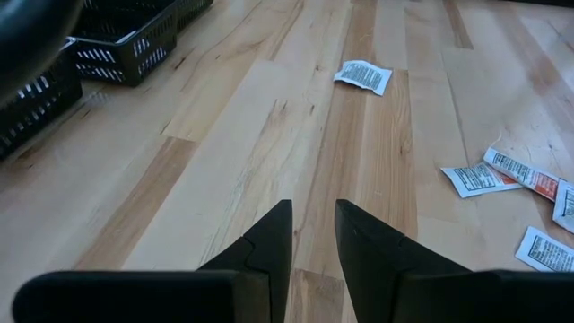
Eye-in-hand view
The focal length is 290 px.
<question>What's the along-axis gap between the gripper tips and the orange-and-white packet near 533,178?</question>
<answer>roughly 0.115 metres</answer>
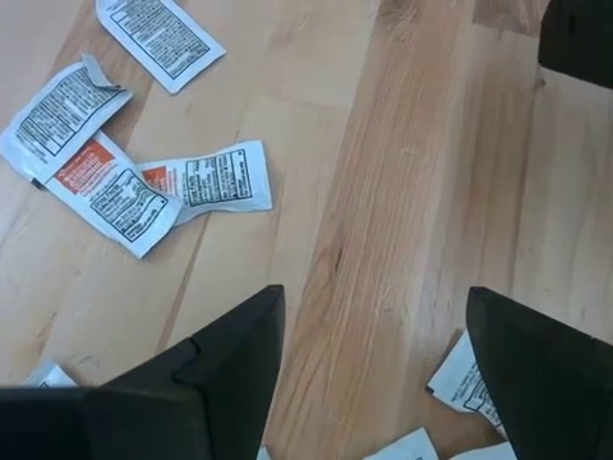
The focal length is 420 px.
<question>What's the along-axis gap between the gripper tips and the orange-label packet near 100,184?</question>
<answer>roughly 0.062 metres</answer>
